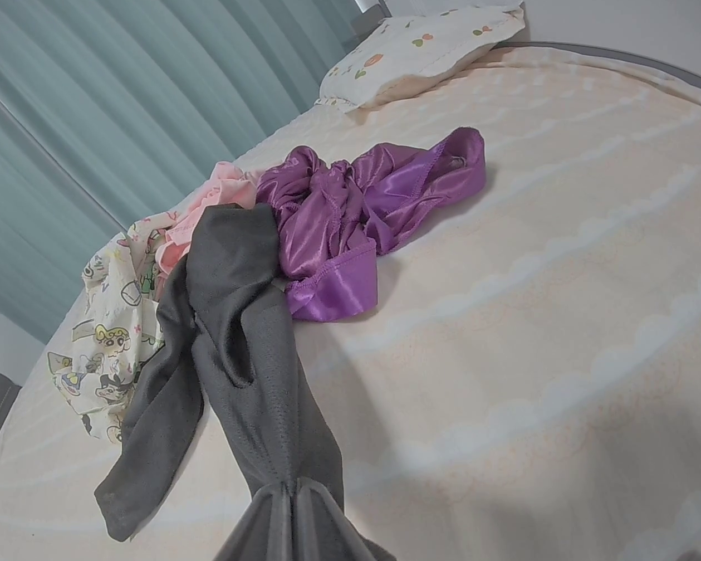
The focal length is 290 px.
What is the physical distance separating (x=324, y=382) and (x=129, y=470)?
6.22 inches

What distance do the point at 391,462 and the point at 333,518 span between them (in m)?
0.07

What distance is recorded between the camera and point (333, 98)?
2.837 ft

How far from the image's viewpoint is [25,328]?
4.937ft

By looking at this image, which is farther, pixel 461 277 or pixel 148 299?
pixel 148 299

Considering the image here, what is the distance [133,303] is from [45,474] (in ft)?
1.13

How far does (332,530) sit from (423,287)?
6.24 inches

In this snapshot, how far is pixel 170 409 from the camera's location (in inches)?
6.59

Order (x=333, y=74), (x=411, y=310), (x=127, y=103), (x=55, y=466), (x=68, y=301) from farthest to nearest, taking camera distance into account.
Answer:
1. (x=68, y=301)
2. (x=127, y=103)
3. (x=333, y=74)
4. (x=55, y=466)
5. (x=411, y=310)

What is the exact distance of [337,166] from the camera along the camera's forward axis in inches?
12.30

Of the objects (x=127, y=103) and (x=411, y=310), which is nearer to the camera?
(x=411, y=310)

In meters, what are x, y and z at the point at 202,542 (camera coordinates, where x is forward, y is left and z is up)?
(0.110, 0.080, -0.153)

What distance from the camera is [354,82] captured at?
594 millimetres

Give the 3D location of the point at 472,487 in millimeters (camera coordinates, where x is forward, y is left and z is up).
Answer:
(100, -55, -81)

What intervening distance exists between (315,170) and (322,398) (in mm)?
239

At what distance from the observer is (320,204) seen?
0.26 meters

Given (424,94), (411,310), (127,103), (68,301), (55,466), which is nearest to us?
(411,310)

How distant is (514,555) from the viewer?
7.4cm

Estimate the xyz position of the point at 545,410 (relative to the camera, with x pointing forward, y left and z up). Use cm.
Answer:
(11.1, -8.9, -5.2)

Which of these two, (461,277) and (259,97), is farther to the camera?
(259,97)

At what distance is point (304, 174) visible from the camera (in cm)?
29.6

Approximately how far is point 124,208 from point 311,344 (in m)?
1.79

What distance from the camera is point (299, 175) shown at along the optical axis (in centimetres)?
29.3
